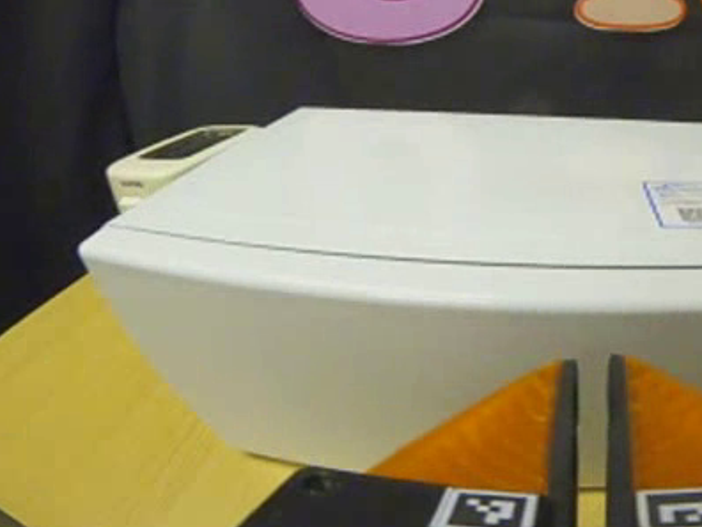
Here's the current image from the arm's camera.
What distance separates the spot at x=117, y=240 from the camera?
Options: 255 mm | 120 mm
Answer: 255 mm
is the spot at x=452, y=284 nearer to camera compared to the spot at x=415, y=130
Options: No | Yes
Answer: Yes
What's the distance from my viewpoint to the boxy white microwave oven located at x=525, y=284?
Options: 196 mm | 103 mm | 54 mm | 371 mm
Answer: 196 mm
The spot at x=415, y=130 to the boxy white microwave oven located at x=525, y=284, how far?
Options: 202 mm | 109 mm
Answer: 202 mm
Please report the distance between the lens and the spot at x=208, y=430.
Options: 441 mm | 292 mm
Answer: 441 mm
please estimate depth for the spot at x=562, y=126
Options: 756 mm | 74 mm | 348 mm | 160 mm
Answer: 348 mm
How far away from the viewer does the spot at x=211, y=2 sit?
Options: 736 mm | 1567 mm
Answer: 736 mm
